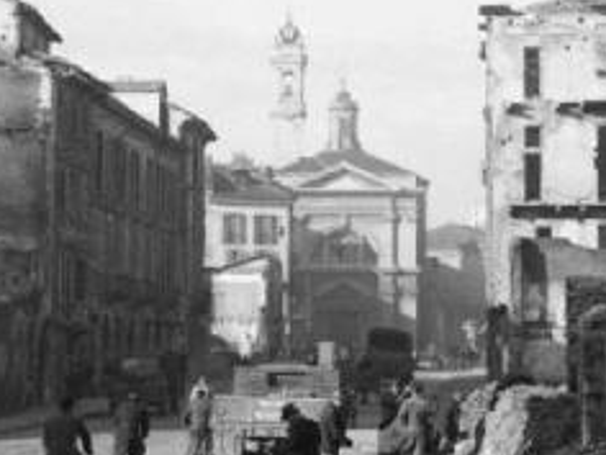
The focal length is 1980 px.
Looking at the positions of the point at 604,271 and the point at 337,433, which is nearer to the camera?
the point at 337,433

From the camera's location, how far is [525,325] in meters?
59.2

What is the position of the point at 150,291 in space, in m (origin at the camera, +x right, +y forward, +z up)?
(-5.85, 76.72, -2.45)

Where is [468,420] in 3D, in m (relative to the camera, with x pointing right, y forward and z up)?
(3.24, 38.98, -3.77)

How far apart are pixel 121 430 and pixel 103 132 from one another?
42.4m

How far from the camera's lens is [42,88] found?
59.6m

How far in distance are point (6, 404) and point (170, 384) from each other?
5712 millimetres

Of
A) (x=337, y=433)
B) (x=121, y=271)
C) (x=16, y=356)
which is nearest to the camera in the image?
(x=337, y=433)

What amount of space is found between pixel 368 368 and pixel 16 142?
15.3 metres

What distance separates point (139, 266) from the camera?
2967 inches

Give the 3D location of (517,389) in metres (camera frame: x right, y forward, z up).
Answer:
(3.81, 35.28, -2.87)

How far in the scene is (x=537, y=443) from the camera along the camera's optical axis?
2579cm

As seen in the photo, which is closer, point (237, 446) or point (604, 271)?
point (237, 446)

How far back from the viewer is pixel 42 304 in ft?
196

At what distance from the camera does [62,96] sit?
200 ft

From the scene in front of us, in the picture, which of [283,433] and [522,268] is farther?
[522,268]

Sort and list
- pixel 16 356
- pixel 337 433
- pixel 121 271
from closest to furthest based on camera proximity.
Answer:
pixel 337 433 < pixel 16 356 < pixel 121 271

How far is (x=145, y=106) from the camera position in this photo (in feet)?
254

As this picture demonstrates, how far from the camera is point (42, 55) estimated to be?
204ft

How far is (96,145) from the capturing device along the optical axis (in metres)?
66.7

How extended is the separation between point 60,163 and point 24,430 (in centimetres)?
1484

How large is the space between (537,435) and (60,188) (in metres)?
36.7

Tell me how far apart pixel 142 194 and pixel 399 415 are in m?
53.3
